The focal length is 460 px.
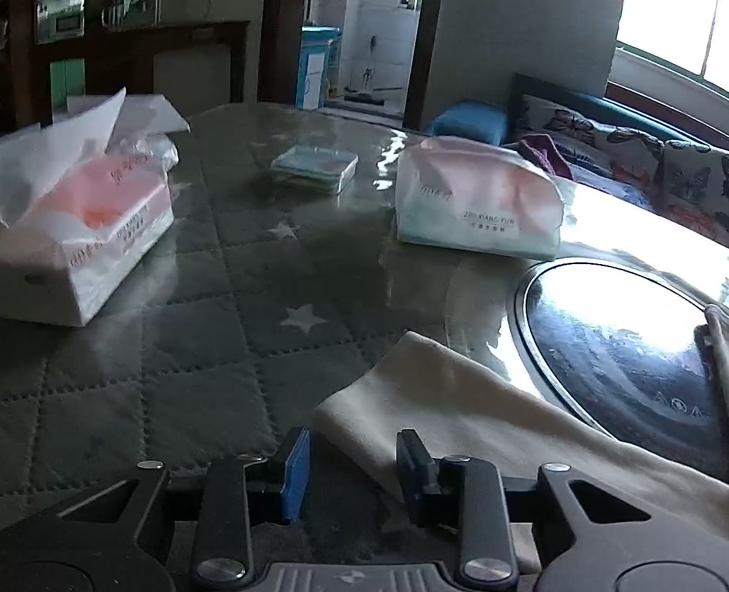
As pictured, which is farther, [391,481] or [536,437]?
[536,437]

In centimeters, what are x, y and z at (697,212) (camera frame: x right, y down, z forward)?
(134.0, -36.1, 146.0)

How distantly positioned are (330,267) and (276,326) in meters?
0.07

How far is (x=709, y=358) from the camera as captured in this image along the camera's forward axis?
0.28 metres

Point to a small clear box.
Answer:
(315,167)

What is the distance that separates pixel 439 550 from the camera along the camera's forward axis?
0.14 m

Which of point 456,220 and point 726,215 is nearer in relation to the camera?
point 456,220

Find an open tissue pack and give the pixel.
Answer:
(70,253)

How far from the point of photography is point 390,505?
0.525 feet

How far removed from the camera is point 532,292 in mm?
306

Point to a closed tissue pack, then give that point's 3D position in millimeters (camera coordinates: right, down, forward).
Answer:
(478, 204), at (80, -65, 311)

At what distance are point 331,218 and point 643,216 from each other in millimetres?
417

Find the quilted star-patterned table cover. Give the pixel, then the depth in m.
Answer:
[107,388], 0.184 m

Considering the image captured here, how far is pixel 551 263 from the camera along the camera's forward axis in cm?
34.7

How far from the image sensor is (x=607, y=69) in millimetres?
1596

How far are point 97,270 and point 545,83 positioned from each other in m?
1.91

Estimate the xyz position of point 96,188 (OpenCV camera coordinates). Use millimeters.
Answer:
(-156, -66, 230)

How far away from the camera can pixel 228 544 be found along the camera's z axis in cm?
6.6

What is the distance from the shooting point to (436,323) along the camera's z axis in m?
0.26

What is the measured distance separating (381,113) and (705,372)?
3696 millimetres

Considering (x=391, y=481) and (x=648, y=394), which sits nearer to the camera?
(x=391, y=481)
